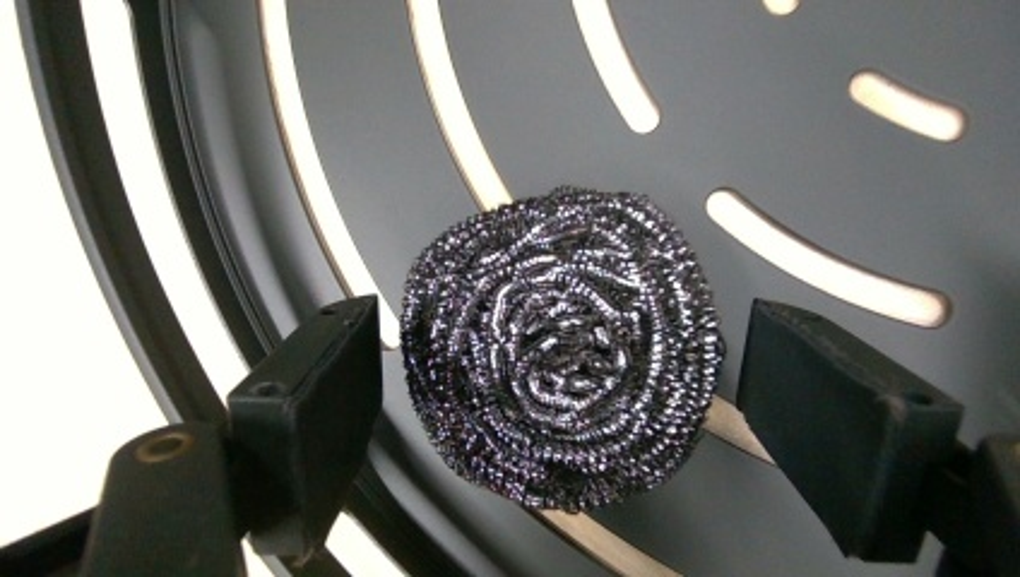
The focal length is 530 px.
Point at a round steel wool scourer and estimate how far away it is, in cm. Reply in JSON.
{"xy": [561, 342], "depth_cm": 9.9}
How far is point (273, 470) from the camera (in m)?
0.06
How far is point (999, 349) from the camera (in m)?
0.11
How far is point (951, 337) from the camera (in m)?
0.12
